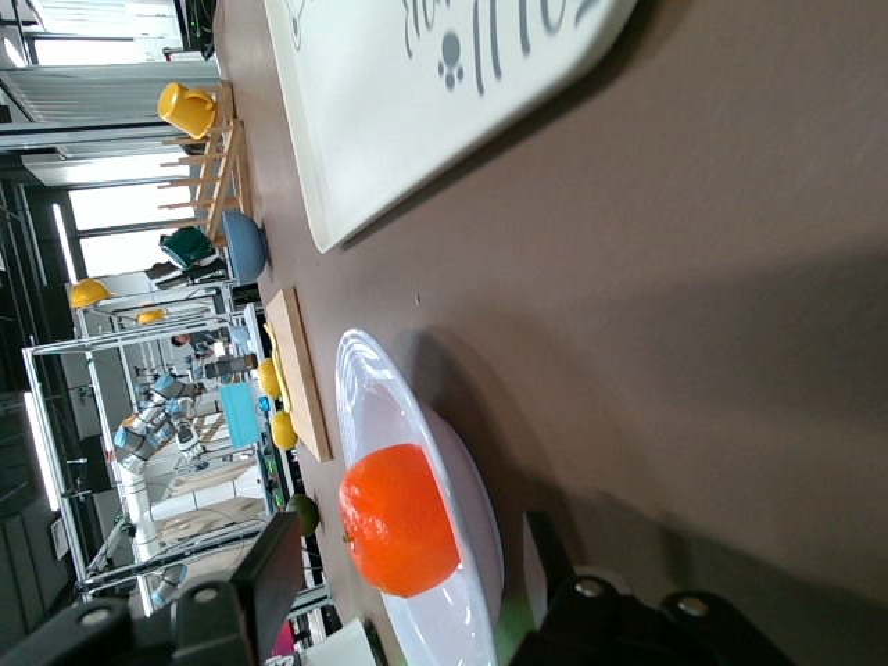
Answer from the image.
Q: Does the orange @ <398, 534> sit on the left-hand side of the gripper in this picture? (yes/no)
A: yes
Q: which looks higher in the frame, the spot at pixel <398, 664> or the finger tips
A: In the frame, the finger tips appear higher than the spot at pixel <398, 664>.
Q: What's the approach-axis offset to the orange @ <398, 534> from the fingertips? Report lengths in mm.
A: About 78 mm, forward only.
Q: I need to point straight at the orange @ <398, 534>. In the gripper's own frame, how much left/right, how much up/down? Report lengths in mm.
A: Move the gripper 11 mm left and 41 mm down.
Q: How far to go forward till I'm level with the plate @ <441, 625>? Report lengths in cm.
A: Roughly 12.5 cm ahead of the tips.
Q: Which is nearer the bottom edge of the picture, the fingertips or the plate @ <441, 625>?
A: The plate @ <441, 625> is nearer the bottom of the picture than the fingertips.
